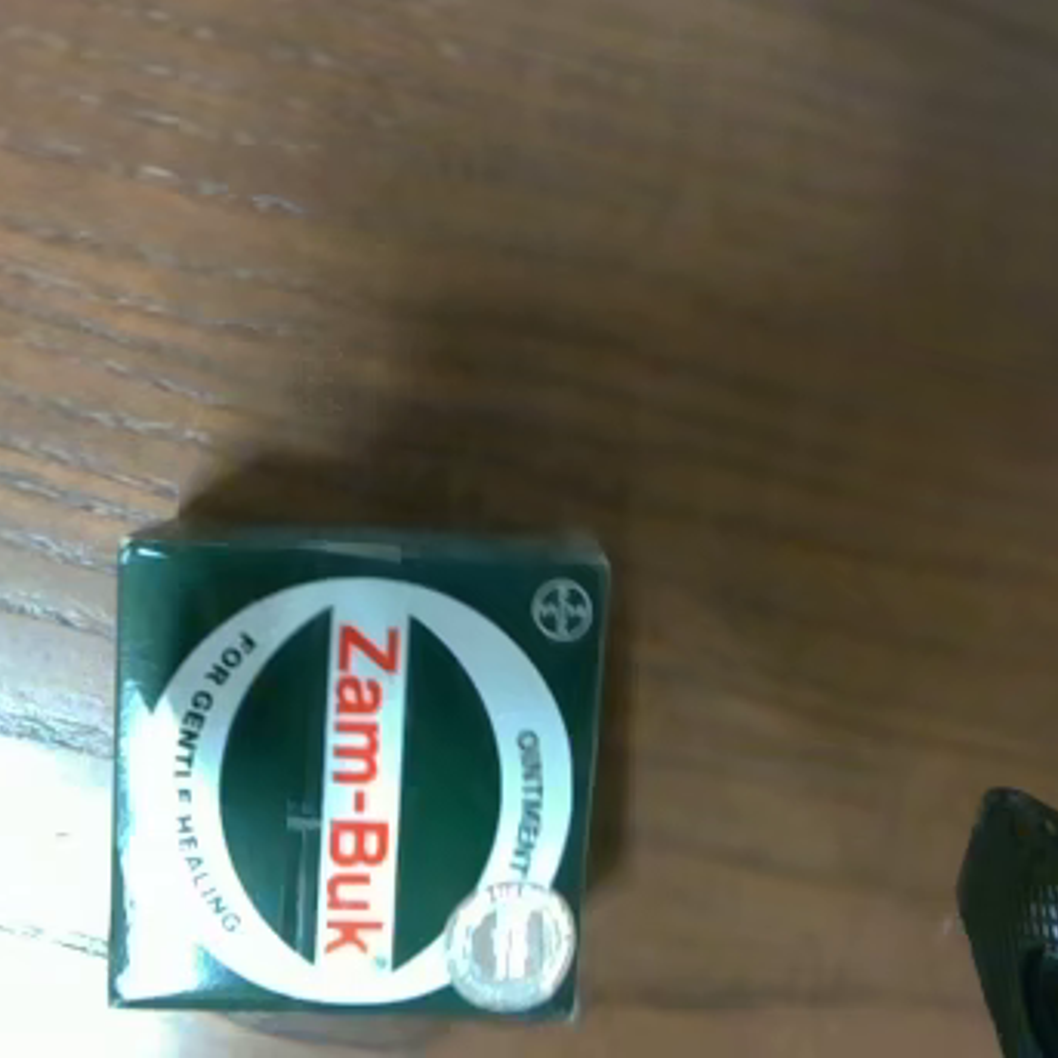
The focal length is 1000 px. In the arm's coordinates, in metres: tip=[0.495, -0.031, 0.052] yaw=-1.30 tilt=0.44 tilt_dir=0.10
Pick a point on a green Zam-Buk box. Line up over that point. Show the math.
Green Zam-Buk box: pixel (362, 667)
Spot straight below the gripper: (447, 779)
Gap right in the image ≈ -0.011 m
Gap up in the image ≈ 0.014 m
Image right, in the arm's axes = (cos(yaw), sin(yaw)) = (cos(-1.30), sin(-1.30)) = (0.267, -0.964)
Image up, in the arm's axes = (-sin(yaw), cos(yaw)) = (0.964, 0.267)
Move = gap right * image right + gap up * image up = -0.011 * (0.267, -0.964) + 0.014 * (0.964, 0.267) = (0.011, 0.014) m
New position = tip + move = (0.495, -0.031) + (0.011, 0.014) = (0.506, -0.017) m
Distance to move = sqrt(0.011^2 + 0.014^2) = 0.018 m
Lined up already (within 0.02 m)? 0.018 < 0.02, so yes
